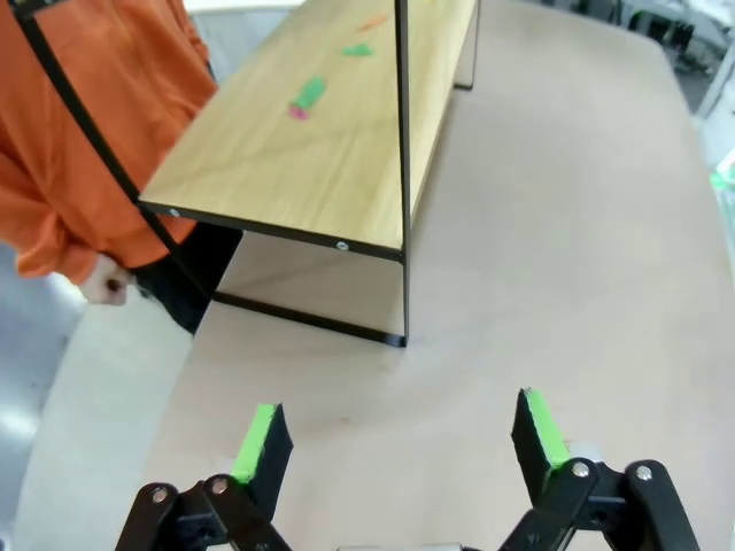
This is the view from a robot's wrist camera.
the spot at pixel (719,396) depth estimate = 31.7 cm
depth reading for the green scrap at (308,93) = 31.7 cm
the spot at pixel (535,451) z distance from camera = 10.7 cm
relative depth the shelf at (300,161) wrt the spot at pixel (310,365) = -9.7 cm
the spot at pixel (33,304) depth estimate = 138.5 cm
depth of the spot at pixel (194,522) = 8.7 cm
